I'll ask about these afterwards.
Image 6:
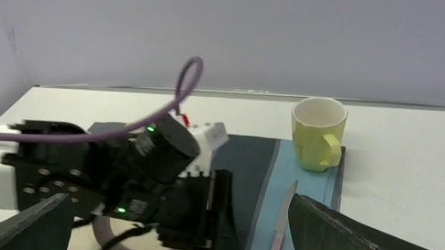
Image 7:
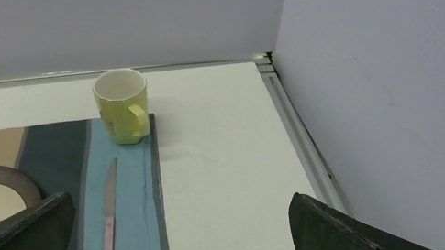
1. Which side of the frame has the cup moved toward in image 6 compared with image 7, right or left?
right
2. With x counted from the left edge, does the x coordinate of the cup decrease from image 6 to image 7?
yes
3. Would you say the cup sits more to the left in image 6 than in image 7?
no
